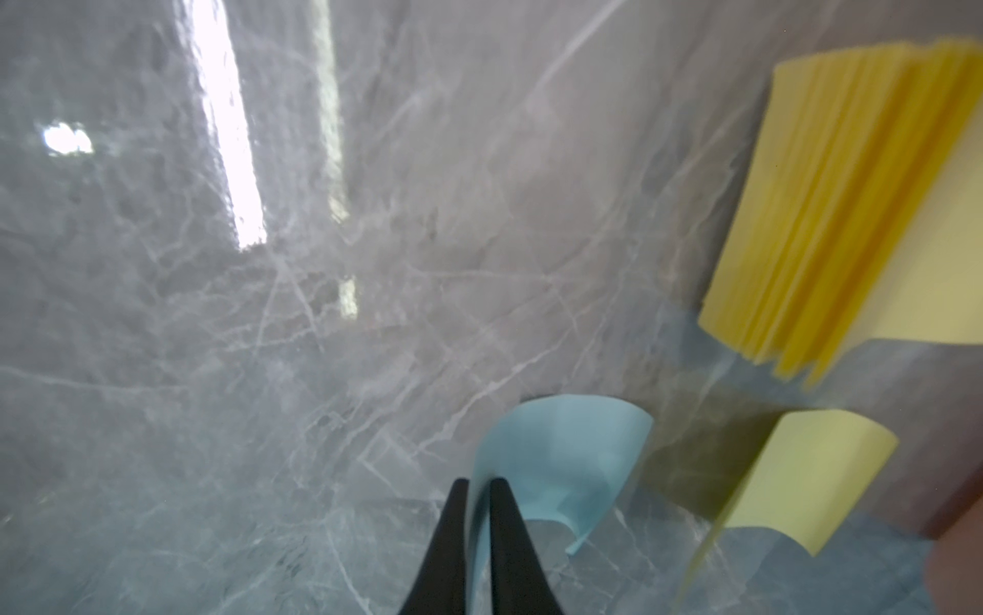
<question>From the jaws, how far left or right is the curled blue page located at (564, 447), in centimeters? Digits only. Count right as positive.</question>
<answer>+2.5</answer>
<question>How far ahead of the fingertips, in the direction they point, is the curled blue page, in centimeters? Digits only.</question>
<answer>1.3</answer>
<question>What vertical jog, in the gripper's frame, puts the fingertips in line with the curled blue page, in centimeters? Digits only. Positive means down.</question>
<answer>-0.3</answer>
